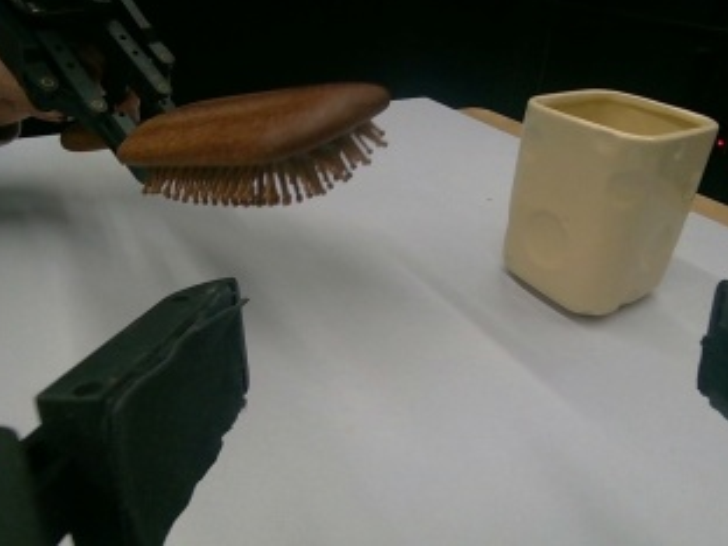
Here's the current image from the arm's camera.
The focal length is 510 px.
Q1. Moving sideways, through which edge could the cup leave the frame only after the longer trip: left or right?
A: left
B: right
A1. A

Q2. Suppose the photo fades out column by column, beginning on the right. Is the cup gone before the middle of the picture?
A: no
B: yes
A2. B

